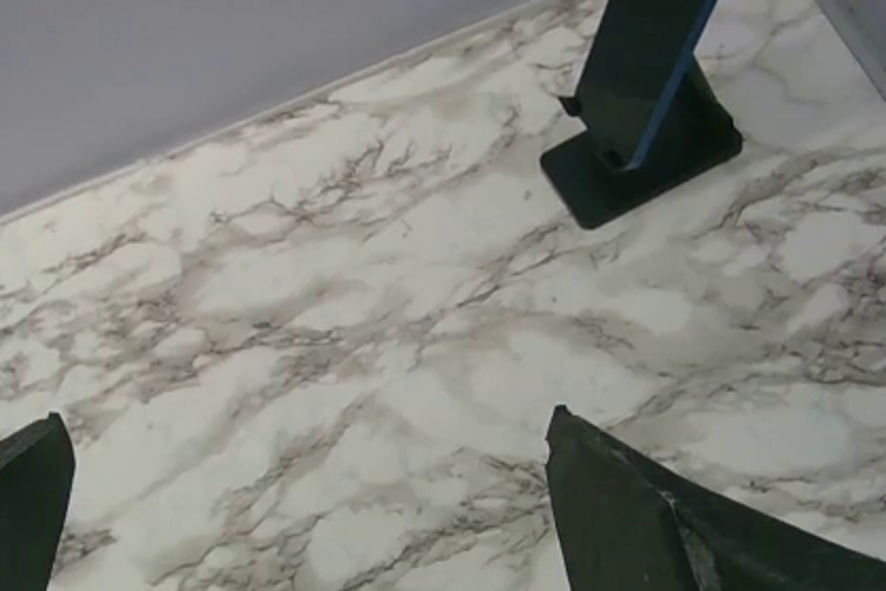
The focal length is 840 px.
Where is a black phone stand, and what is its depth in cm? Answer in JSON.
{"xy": [696, 140], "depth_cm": 52.8}
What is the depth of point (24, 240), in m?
0.74
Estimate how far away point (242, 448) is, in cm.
56.4
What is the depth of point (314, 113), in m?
0.68
